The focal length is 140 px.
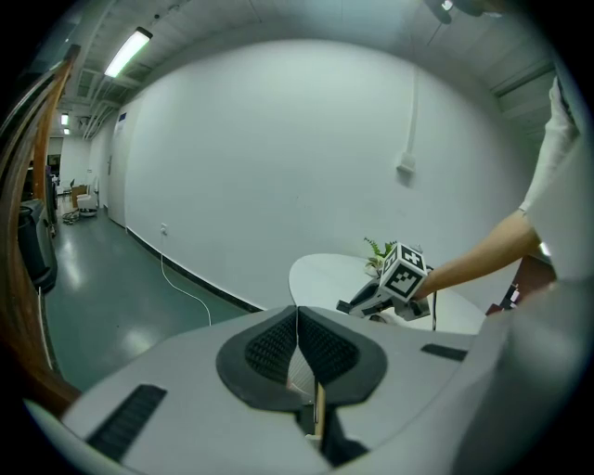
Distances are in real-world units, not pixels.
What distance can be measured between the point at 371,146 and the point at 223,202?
0.978 metres

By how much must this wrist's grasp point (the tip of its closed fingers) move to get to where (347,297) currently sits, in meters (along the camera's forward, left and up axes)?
(0.275, -0.141, -0.127)

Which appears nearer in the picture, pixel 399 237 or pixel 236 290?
pixel 399 237

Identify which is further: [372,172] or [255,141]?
[255,141]

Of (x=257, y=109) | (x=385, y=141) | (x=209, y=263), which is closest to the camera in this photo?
(x=385, y=141)

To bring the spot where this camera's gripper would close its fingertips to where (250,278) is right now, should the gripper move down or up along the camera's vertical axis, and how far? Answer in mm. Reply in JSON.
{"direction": "down", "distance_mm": 255}

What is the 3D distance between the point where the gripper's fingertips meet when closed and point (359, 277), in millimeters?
499

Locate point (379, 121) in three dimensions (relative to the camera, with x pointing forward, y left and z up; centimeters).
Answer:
(58.6, -45.5, 64.3)

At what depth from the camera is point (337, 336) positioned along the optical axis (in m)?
0.064

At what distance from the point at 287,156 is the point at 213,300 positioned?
4.122 feet

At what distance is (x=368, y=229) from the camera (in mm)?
740

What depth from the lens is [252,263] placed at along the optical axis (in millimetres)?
936

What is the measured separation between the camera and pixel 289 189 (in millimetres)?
776

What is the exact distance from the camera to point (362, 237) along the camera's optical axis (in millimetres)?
756

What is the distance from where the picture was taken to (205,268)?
3.471ft

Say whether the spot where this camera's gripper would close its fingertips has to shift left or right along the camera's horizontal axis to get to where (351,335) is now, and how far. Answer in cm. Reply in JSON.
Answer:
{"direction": "right", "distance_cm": 1.9}

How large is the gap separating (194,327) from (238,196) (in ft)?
3.219

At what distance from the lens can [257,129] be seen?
2.371 ft

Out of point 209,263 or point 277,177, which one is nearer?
point 277,177

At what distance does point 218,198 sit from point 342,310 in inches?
38.27

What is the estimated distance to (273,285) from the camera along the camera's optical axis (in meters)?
0.947

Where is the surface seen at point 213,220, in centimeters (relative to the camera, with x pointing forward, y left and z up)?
(92.8, 61.4, 12.0)

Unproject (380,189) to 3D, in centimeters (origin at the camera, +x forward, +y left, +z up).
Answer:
(67.8, -45.4, 25.7)

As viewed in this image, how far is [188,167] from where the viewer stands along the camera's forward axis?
876 mm

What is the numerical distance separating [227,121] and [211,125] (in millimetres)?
157

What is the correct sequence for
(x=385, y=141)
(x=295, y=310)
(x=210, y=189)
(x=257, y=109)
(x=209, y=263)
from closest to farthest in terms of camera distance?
(x=295, y=310), (x=385, y=141), (x=257, y=109), (x=210, y=189), (x=209, y=263)

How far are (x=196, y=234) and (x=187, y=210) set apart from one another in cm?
21.1
